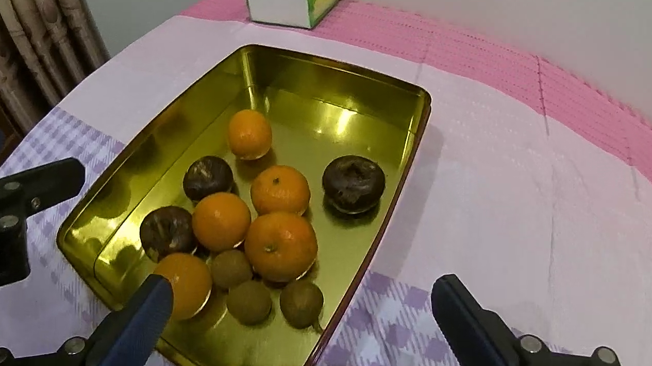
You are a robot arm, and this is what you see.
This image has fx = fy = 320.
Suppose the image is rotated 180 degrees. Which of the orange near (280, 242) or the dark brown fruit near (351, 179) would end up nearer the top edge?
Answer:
the orange
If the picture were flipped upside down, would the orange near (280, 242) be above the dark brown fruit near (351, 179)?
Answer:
yes
